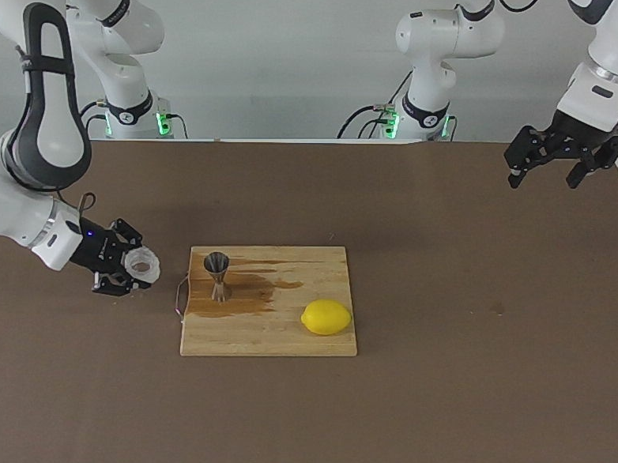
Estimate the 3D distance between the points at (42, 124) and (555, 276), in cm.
100.8
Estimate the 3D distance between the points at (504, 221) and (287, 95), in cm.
107.1
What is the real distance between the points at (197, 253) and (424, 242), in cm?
49.7
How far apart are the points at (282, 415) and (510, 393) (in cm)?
41.2
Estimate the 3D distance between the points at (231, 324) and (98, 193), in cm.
47.6
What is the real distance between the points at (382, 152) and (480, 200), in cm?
26.2
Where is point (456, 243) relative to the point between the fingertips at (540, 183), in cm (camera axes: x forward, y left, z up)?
32.7, 0.0, -10.0
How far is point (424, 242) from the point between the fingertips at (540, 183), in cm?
35.6
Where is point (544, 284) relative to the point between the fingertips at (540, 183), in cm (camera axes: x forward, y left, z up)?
27.2, -16.0, -18.4
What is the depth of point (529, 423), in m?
0.845
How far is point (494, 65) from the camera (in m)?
1.825
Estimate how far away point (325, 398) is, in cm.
86.5
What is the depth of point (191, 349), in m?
0.901
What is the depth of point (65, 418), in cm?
84.0
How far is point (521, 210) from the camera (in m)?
1.120
